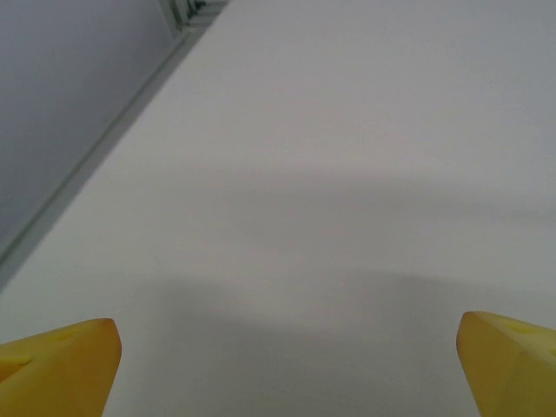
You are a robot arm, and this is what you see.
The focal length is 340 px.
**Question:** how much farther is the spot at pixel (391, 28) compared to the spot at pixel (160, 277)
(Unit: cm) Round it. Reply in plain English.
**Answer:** Roughly 14 centimetres farther from the camera.

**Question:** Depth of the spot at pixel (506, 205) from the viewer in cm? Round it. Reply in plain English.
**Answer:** 17 centimetres.

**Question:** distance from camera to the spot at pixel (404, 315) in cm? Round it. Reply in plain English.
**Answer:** The camera is 14 centimetres from the spot at pixel (404, 315).

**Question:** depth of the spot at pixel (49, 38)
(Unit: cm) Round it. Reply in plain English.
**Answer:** The depth is 27 centimetres.

